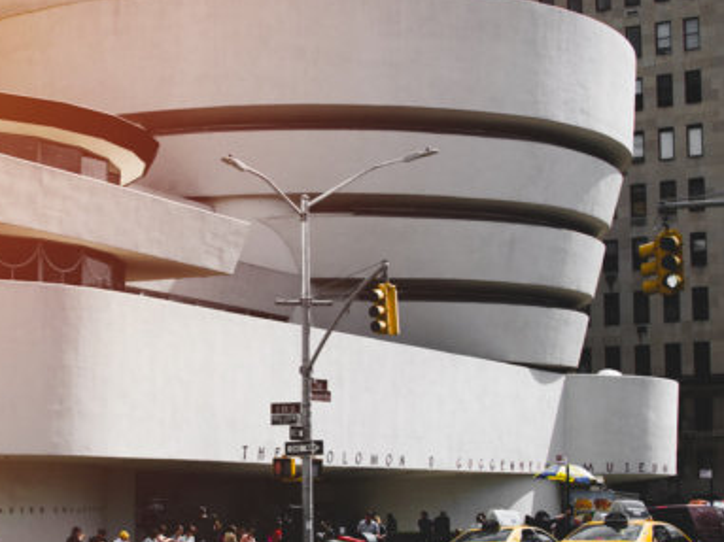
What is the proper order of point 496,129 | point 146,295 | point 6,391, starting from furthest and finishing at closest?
point 496,129
point 146,295
point 6,391

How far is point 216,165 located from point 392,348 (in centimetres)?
1098

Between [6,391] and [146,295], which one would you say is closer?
[6,391]

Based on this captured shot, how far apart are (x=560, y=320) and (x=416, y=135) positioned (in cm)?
1300

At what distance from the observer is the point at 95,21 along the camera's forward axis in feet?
200

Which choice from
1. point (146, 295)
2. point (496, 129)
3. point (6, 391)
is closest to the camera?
point (6, 391)

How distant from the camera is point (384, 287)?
31.2 meters

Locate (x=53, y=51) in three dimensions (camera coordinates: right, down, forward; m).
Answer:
(-13.03, -9.29, 61.70)

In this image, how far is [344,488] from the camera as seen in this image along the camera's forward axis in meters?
64.0

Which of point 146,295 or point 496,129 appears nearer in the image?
point 146,295

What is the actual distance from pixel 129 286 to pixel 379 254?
50.9ft

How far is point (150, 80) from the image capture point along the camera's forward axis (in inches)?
2381

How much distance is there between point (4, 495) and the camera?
42.7 metres

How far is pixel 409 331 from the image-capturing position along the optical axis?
65.4m

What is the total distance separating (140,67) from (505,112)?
52.9 feet

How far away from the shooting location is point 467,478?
221ft

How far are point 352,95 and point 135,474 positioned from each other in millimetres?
20265

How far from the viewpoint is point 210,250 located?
48.5 metres

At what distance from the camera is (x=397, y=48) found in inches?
2478

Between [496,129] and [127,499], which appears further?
[496,129]

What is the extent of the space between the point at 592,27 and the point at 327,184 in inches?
624

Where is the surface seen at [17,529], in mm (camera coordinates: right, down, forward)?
(-10228, 7710, 42881)

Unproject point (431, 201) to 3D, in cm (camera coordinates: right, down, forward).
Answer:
(301, -303, 6458)
